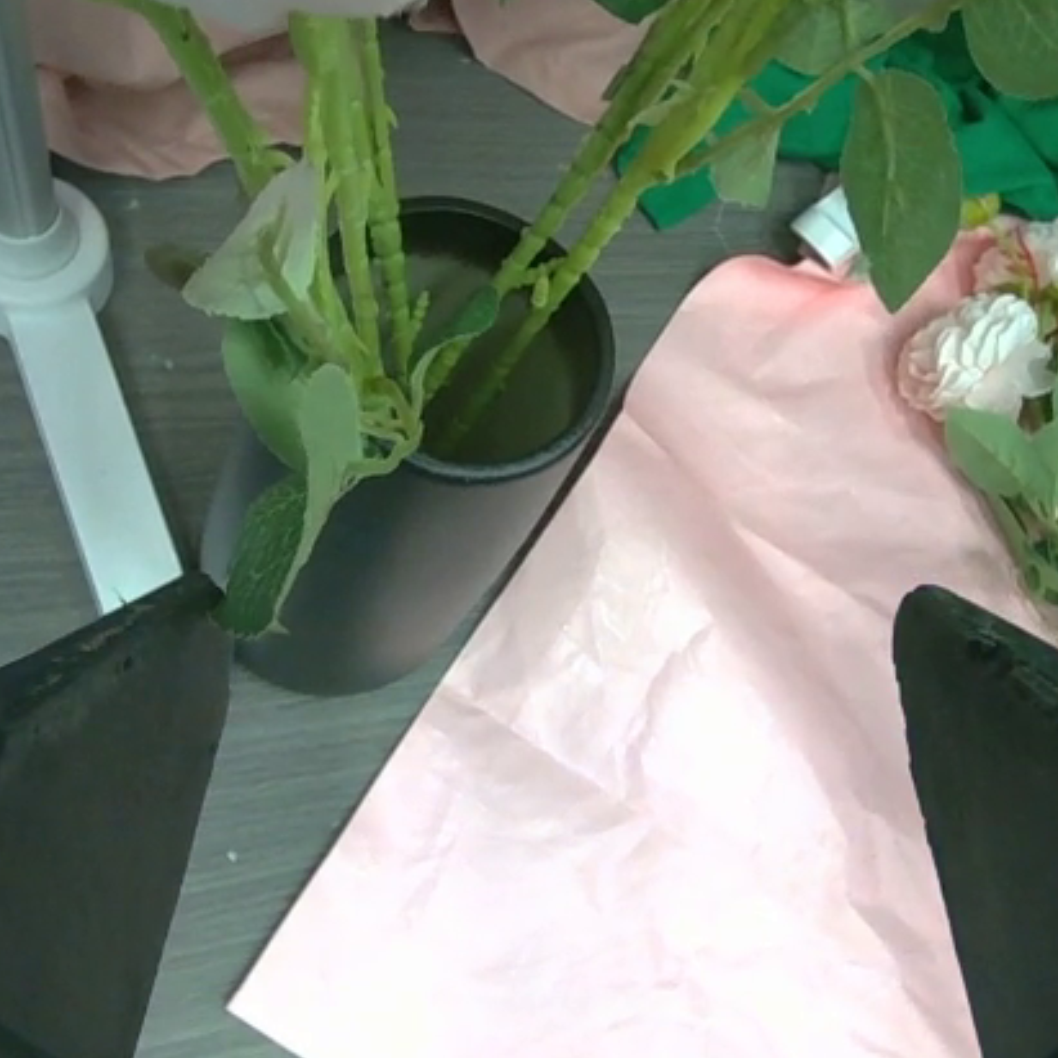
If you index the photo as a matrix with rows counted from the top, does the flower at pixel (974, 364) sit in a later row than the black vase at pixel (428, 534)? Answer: no
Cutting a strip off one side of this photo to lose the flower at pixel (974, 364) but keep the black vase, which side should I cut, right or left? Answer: right
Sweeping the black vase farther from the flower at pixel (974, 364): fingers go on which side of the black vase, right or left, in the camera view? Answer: right
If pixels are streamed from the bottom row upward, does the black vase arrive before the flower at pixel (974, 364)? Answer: yes
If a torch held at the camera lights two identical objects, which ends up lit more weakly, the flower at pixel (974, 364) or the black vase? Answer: the flower
